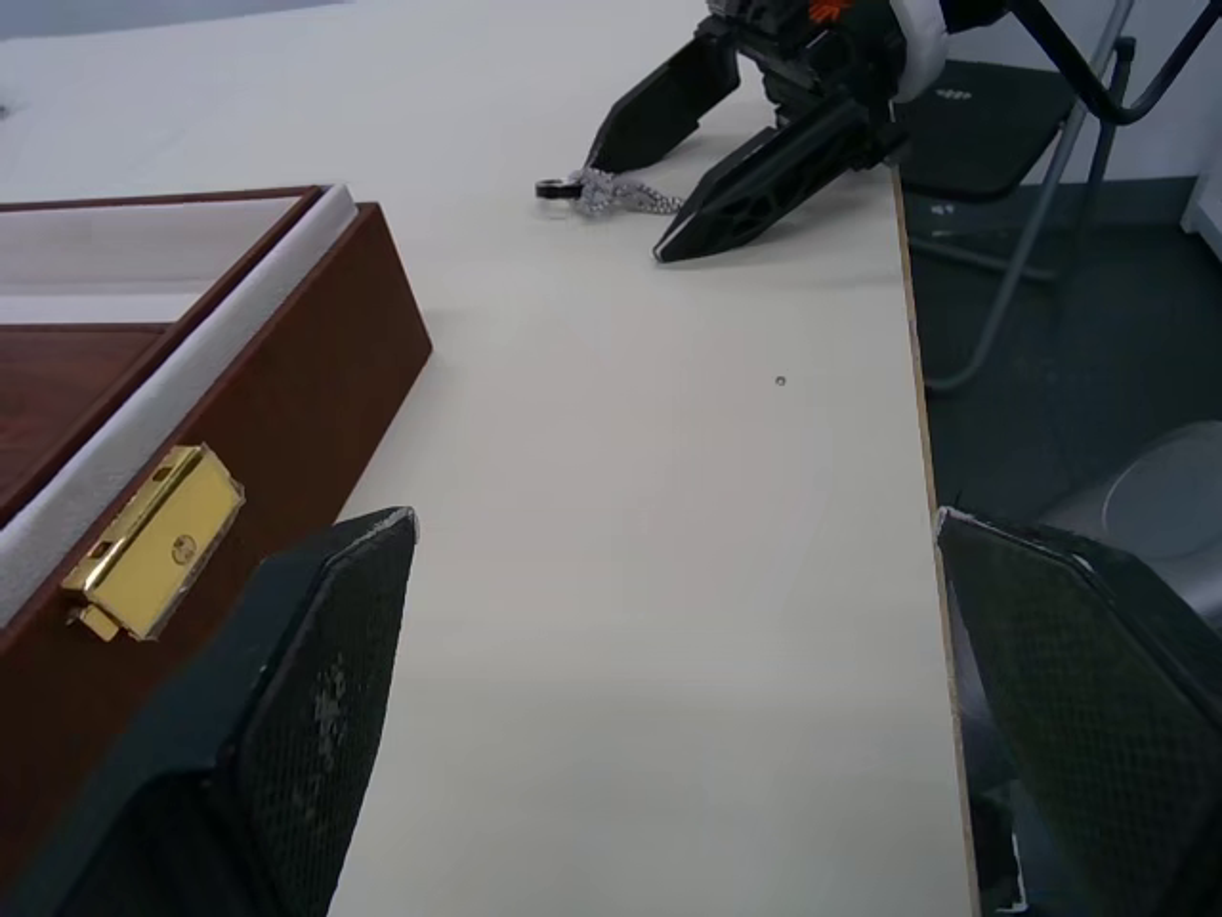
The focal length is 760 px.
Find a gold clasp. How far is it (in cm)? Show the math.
Position in the image: (157, 556)
Opposite edges: (96, 631), (215, 453)
Span in pixels = √((215 − 96)² + (631 − 453)²) = 214 px
Actual span ≈ 3.7 cm
Depth = focal length × actual span ÷ span in pixels = 760 × 3.7 ÷ 214 = 13.1 cm
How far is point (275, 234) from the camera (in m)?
0.182
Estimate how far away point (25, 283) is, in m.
0.239
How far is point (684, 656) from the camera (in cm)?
14.8
